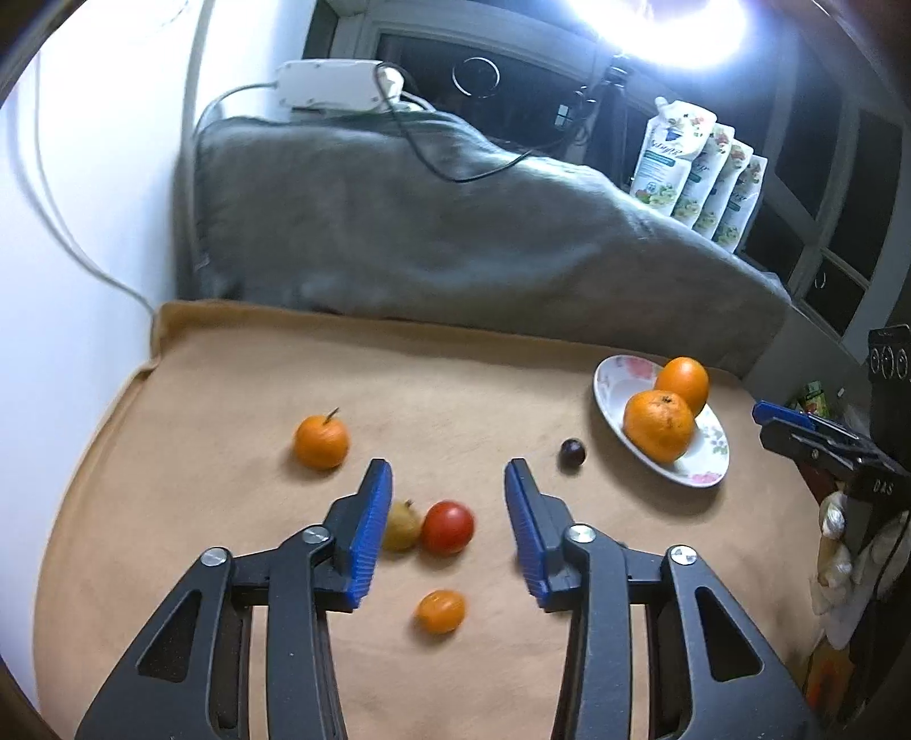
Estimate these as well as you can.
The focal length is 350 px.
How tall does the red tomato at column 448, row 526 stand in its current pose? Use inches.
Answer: 0.8
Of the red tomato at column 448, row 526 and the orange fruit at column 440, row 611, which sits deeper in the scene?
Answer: red tomato
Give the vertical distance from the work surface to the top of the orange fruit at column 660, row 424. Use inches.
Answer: 2.2
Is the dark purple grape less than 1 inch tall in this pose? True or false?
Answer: true
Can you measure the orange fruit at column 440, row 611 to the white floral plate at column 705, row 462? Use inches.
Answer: 11.7
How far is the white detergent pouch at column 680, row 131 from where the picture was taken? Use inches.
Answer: 14.4
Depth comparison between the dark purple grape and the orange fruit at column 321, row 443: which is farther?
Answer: dark purple grape
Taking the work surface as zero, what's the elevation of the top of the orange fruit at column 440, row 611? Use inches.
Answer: 0.7
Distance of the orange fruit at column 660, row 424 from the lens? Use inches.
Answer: 10.0
